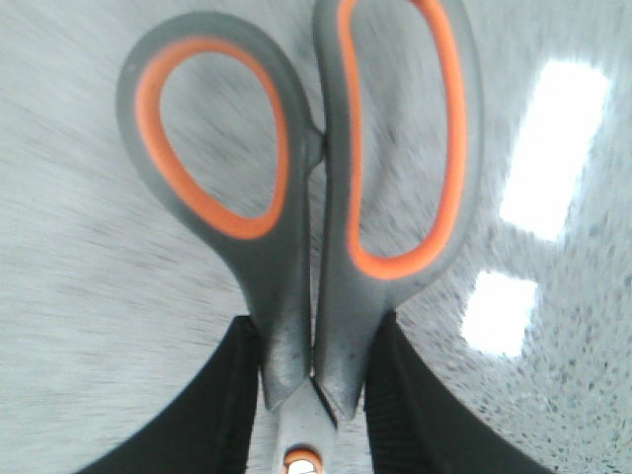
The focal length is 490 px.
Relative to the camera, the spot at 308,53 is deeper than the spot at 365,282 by 91 millimetres.
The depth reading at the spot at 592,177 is 178 millimetres.
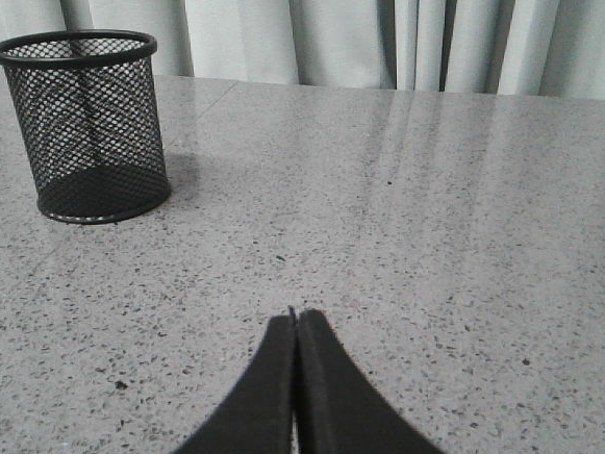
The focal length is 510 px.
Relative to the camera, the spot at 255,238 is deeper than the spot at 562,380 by 88 millimetres.
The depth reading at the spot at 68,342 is 217 millimetres.
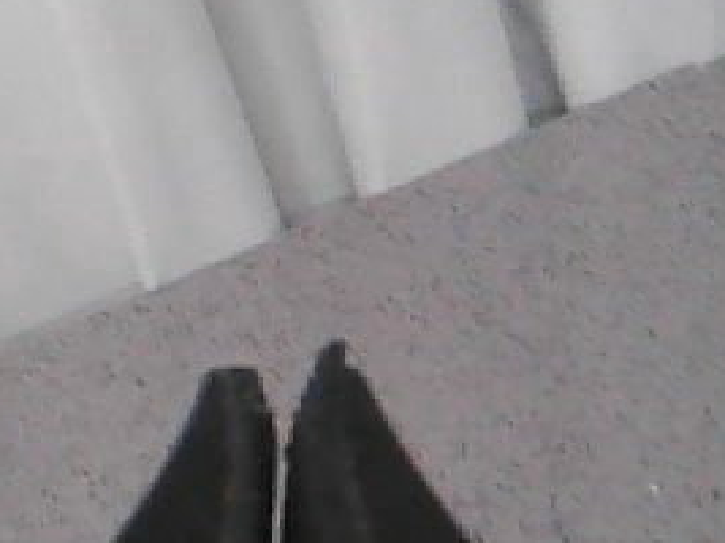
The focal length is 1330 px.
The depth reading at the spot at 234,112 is 569 millimetres.
